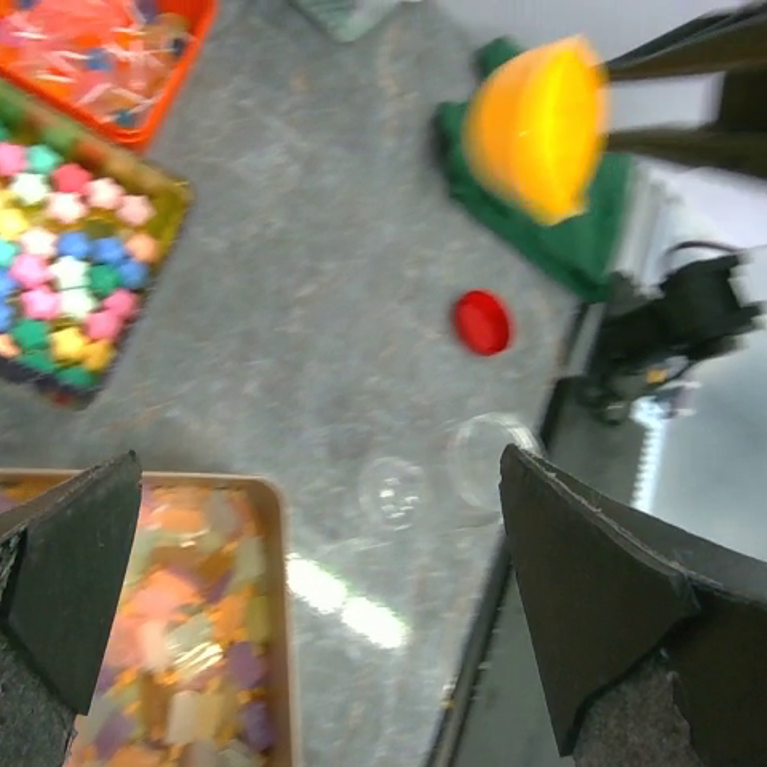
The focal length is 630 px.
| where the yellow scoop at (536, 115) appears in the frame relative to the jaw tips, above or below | above |
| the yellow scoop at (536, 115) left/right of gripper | right |
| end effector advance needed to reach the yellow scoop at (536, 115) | 146 mm |
